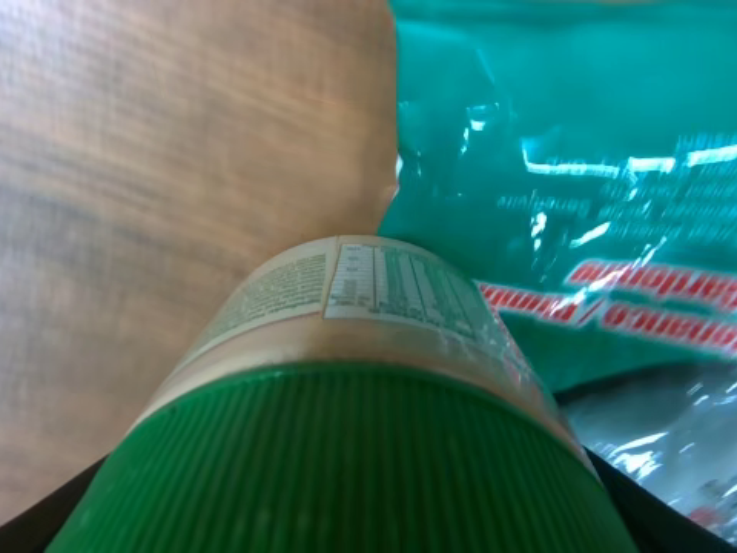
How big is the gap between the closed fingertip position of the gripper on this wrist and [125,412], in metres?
0.06

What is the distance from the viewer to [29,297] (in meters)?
0.11

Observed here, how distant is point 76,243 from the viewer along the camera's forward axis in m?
0.11

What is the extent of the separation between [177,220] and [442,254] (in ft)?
0.19

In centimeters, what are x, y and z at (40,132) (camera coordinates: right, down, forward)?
(-6.8, -3.0, 10.0)

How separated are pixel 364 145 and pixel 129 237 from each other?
0.185ft

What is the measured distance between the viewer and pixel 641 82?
9.8 cm

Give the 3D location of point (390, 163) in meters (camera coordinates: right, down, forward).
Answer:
(0.005, -0.025, 0.113)

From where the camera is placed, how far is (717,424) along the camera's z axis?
12.0cm

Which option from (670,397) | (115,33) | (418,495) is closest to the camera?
(418,495)

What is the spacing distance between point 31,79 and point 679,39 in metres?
0.13

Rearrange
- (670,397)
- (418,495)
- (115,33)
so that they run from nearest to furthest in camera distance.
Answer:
1. (418,495)
2. (115,33)
3. (670,397)

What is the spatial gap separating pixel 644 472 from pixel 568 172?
0.08 m

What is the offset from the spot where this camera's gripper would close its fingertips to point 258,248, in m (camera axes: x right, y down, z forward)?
(-0.020, -0.040, 0.019)

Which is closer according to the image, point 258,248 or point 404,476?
point 404,476

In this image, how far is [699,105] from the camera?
0.323 feet

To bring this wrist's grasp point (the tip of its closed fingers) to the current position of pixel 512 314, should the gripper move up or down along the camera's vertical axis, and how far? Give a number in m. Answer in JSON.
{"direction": "up", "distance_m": 0.026}

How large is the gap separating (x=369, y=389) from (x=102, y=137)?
8.3cm

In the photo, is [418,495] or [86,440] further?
[86,440]

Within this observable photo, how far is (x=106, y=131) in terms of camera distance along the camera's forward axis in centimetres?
10.2

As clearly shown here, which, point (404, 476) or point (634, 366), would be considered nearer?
point (404, 476)

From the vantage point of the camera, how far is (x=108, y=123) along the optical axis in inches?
3.99

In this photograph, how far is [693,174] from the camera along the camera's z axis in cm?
10.1

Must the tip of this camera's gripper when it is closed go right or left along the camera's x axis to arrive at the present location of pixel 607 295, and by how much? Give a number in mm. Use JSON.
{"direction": "right", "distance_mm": 55}

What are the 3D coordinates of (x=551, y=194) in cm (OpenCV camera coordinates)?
(3.7, -1.7, 10.3)

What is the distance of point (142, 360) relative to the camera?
0.12 m
